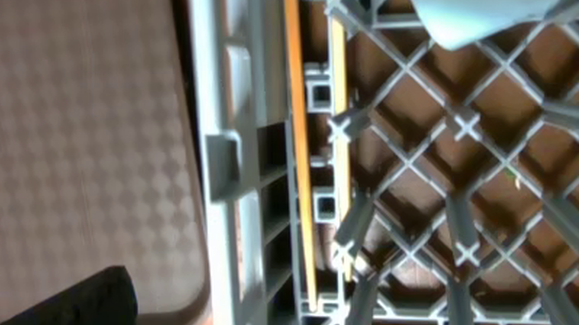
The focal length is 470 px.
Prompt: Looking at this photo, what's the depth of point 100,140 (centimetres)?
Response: 33.7 cm

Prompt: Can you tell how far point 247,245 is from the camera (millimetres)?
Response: 229 mm

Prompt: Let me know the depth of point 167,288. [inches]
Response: 13.5 in

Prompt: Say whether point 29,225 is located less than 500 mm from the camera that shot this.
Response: yes

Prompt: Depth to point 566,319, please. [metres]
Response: 0.231 m

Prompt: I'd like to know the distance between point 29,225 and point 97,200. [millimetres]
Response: 60 mm

